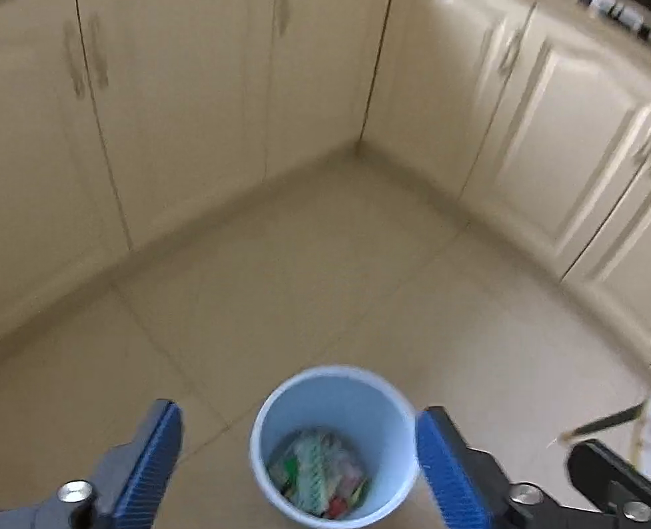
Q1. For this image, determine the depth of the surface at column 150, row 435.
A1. approx. 9.2 cm

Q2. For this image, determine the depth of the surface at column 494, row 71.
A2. approx. 96.7 cm

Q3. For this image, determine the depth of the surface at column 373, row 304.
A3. approx. 104.2 cm

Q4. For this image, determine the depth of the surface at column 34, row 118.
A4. approx. 53.5 cm

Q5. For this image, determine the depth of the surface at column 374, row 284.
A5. approx. 108.4 cm

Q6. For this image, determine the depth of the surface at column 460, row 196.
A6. approx. 127.6 cm

